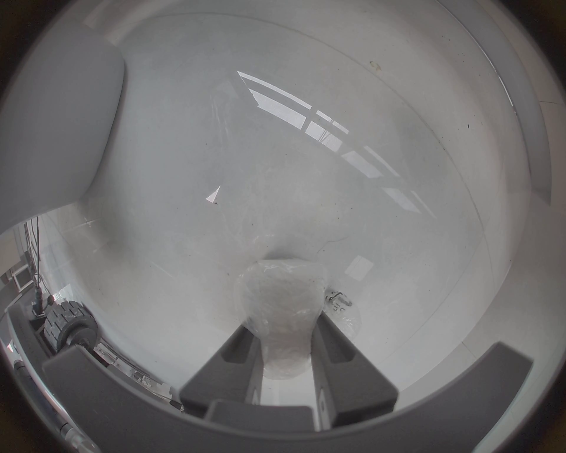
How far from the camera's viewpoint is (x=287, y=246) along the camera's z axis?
107mm

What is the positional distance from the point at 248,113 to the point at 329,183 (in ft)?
0.23

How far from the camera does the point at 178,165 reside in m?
0.09

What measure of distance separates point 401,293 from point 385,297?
0.02 meters

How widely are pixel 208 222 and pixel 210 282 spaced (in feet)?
0.15

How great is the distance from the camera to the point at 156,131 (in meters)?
0.08

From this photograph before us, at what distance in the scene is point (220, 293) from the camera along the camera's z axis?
0.363 ft

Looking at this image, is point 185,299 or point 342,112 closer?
point 342,112

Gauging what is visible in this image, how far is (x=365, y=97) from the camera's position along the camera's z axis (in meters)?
0.08

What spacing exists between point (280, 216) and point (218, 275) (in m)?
0.07

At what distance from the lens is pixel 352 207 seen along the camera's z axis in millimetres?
103

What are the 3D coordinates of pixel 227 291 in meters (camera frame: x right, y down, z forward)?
(-0.044, 0.051, 0.111)

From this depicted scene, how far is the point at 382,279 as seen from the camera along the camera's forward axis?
117mm

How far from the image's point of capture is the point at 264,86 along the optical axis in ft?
0.26

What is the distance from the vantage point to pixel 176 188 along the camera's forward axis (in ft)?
0.31

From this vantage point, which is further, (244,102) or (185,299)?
(185,299)

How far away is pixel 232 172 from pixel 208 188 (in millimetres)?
19

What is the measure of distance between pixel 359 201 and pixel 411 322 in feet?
0.58

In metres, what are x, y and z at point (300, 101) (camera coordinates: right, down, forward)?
(0.012, -0.084, 0.085)

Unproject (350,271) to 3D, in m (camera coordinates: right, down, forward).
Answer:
(0.054, 0.035, 0.113)
